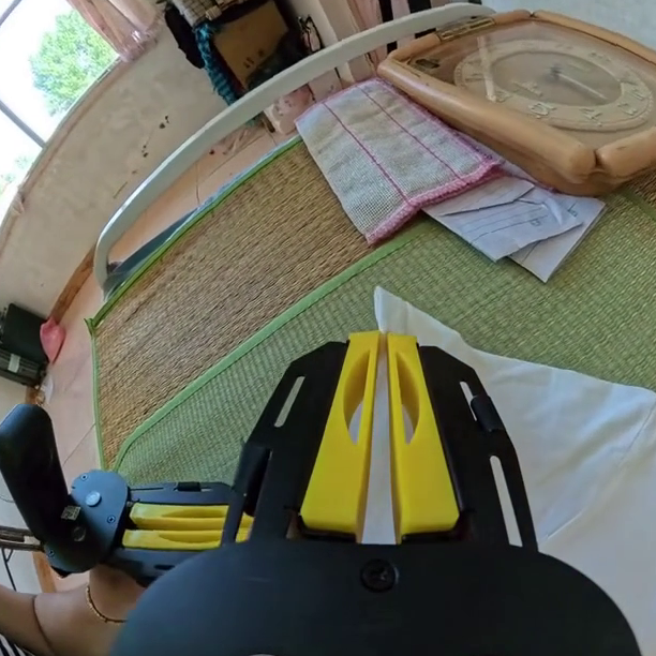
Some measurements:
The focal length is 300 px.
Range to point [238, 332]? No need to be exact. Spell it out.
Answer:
Thirty-two centimetres.
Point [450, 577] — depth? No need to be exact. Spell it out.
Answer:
Four centimetres.
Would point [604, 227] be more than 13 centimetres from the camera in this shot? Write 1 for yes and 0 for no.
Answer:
1
